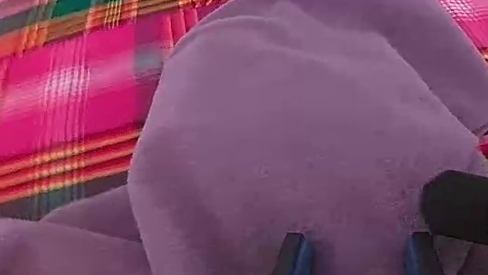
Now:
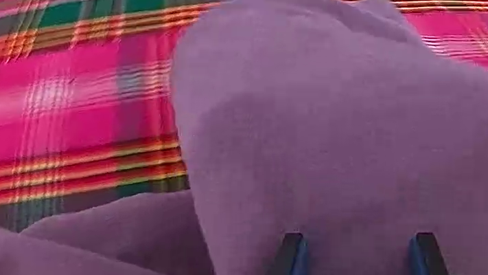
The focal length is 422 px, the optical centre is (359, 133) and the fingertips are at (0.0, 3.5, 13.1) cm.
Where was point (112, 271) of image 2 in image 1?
[133, 254]
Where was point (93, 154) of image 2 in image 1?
[112, 137]
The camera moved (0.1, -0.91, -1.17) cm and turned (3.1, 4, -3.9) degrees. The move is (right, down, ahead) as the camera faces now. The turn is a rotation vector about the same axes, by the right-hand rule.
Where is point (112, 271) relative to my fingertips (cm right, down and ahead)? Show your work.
Same point in image 1: (133, 254)
Lens distortion: too large to triangulate
Depth by eye: about 13.8 cm
Right of the camera: about -9.6 cm
Down from the camera: about 5.4 cm
Offset = (right, down, depth) - fingertips = (-9.6, 5.4, 13.8) - (0.0, 3.5, 13.1) = (-9.6, 1.9, 0.7) cm
Between the fingers? no
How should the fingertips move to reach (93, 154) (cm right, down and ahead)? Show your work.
Same point in image 1: (112, 137)
Lens distortion: too large to triangulate
Depth by eye: about 21.3 cm
Right of the camera: about -15.7 cm
Down from the camera: about 1.2 cm
Offset = (right, down, depth) - fingertips = (-15.7, 1.2, 21.3) - (0.0, 3.5, 13.1) = (-15.7, -2.3, 8.2) cm
Between the fingers? no
